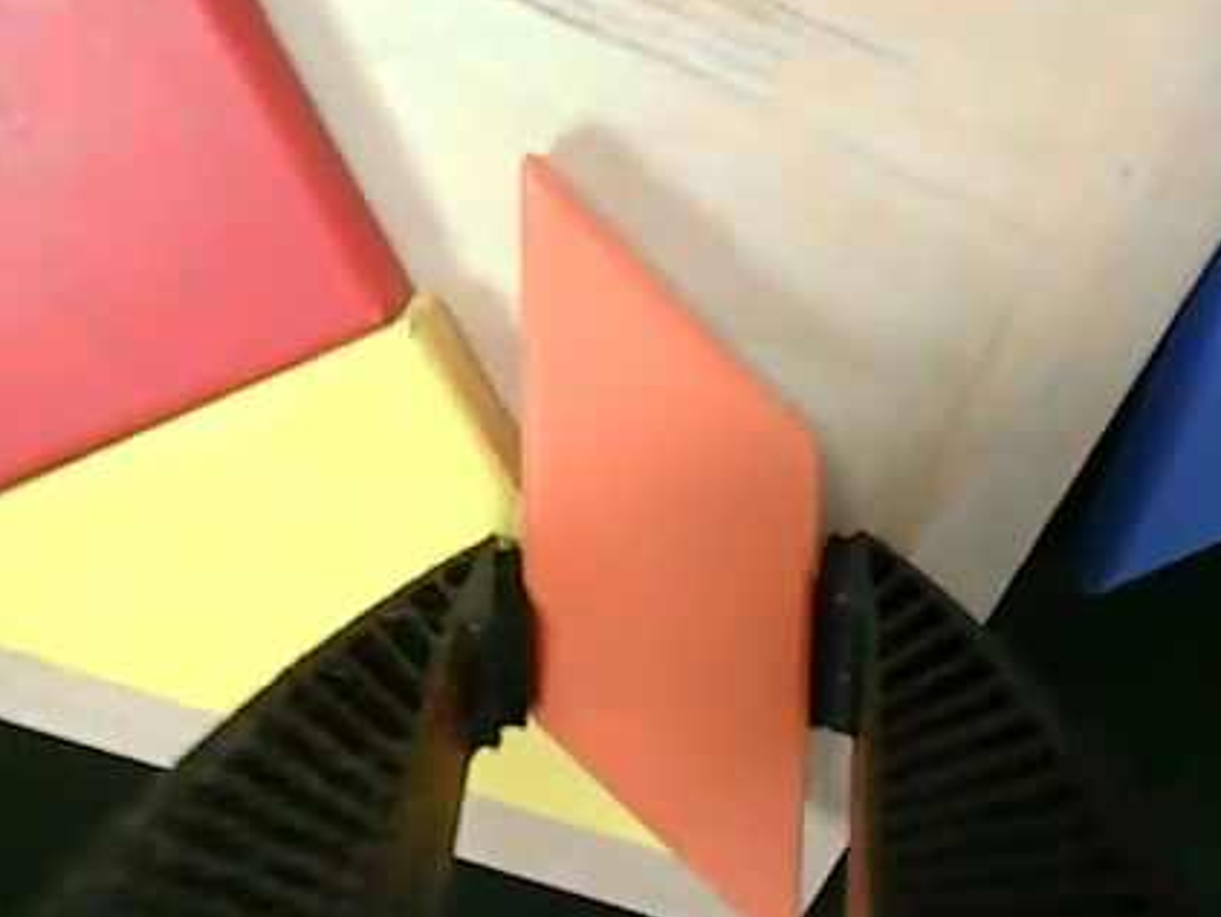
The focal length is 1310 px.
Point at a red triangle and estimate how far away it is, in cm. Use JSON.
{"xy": [39, 172], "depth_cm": 10.9}
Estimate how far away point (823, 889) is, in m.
0.152
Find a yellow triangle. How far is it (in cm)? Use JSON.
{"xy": [212, 533], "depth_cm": 12.4}
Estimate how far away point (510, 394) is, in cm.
12.4
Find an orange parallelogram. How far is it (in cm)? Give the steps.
Location: (658, 464)
Edge pixels: (525, 555), (820, 555)
Apparent span = 820 - 525 = 295 px
Actual span ≈ 2.7 cm
Distance = focal length · actual span / apparent span = 1310 · 2.7 / 295 = 12.0 cm
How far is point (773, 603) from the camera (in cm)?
12.1
